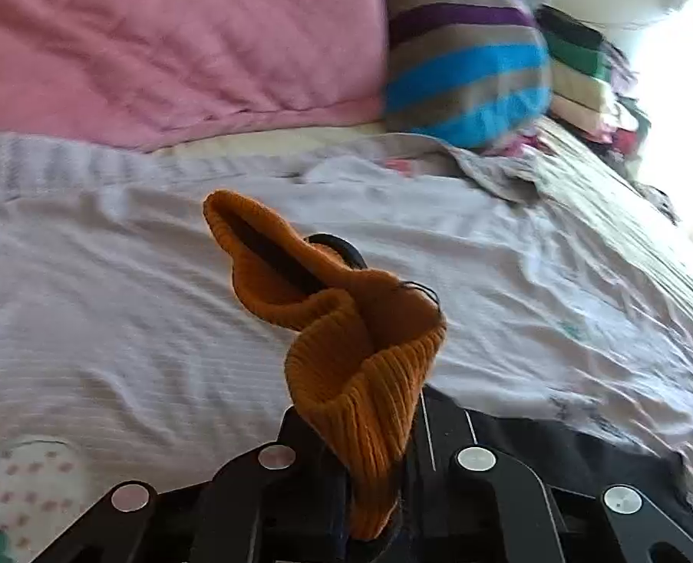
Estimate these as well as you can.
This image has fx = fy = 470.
What depth does the camera see the spot at pixel (x=387, y=101) at, in millimetres? Number only. -> 655
What is the distance between the camera and the spot at pixel (x=619, y=118), in millimetres? Number only. -> 1787
How much extra depth does the spot at pixel (x=687, y=94) have over the spot at pixel (x=375, y=483), in millimetres? Number only. -> 2002
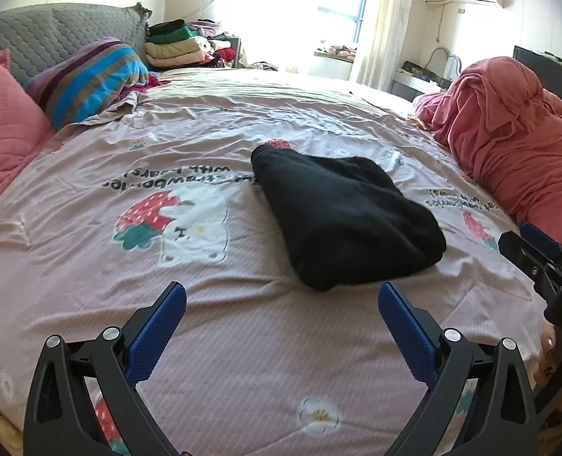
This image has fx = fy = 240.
What depth does the camera see the spot at pixel (x=387, y=54) at, in millimetres? Number only. -> 2124
What is the distance between the camera and the spot at pixel (x=127, y=131), in millimetres? Number only. -> 443
How much extra depth does the spot at pixel (x=130, y=50) have over the spot at pixel (x=245, y=401), in millimetres? Number only. -> 491
